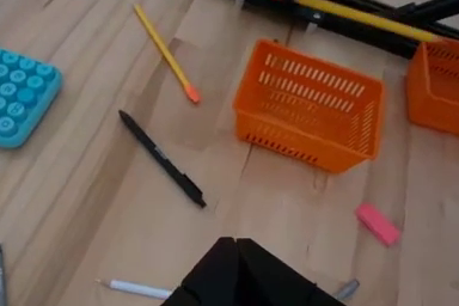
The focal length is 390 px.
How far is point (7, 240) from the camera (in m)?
0.348
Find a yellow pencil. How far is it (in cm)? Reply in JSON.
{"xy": [188, 87], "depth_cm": 45.4}
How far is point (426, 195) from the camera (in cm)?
44.3
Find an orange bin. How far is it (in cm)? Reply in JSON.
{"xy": [307, 106], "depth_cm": 47.6}
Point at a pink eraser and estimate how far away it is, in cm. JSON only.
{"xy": [374, 220], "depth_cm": 41.1}
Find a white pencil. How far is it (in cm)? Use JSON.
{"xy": [122, 286], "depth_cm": 34.2}
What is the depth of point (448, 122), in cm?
47.1
